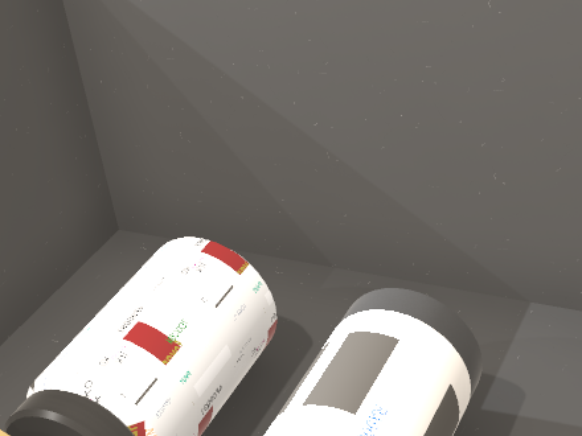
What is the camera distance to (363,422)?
15.38 inches

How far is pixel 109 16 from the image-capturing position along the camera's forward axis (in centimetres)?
54.8

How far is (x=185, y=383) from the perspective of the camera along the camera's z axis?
43.8 centimetres

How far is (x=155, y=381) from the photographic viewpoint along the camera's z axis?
1.407 ft

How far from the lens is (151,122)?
0.57m

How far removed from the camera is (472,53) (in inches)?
18.55

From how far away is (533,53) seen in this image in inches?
18.06

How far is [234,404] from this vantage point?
494mm

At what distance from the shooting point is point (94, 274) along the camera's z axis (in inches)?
23.40
